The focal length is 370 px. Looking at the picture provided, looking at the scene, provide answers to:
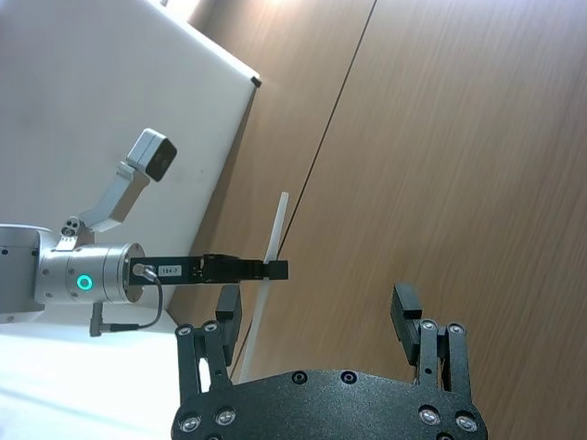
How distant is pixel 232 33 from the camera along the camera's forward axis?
3.392 feet

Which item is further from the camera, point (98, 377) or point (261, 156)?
point (261, 156)

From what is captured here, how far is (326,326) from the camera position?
0.58 m

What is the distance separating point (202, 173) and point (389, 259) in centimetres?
53.0

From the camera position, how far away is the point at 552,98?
40.8cm

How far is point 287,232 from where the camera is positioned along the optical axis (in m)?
0.69

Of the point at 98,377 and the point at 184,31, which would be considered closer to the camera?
the point at 98,377

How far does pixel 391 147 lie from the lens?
55.6 centimetres

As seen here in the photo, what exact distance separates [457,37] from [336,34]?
0.26 m

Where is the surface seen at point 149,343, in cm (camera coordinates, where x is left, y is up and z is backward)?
(29.4, -25.2, -74.4)

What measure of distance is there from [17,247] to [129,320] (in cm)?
54.0

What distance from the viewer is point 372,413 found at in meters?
0.10

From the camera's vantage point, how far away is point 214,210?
2.921 feet

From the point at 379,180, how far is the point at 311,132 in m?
0.20

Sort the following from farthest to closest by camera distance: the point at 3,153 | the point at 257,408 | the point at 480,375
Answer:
1. the point at 3,153
2. the point at 480,375
3. the point at 257,408

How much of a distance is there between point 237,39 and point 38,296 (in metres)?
0.89

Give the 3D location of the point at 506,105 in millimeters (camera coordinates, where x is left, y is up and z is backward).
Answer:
(-261, 141, -443)

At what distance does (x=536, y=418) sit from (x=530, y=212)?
0.21 m

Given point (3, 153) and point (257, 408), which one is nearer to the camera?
point (257, 408)

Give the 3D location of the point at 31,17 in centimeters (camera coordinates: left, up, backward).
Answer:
(46.1, 35.7, -63.4)

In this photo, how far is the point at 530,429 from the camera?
356mm

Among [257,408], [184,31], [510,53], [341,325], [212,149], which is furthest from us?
[212,149]

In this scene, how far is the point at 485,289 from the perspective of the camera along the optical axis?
0.42 metres
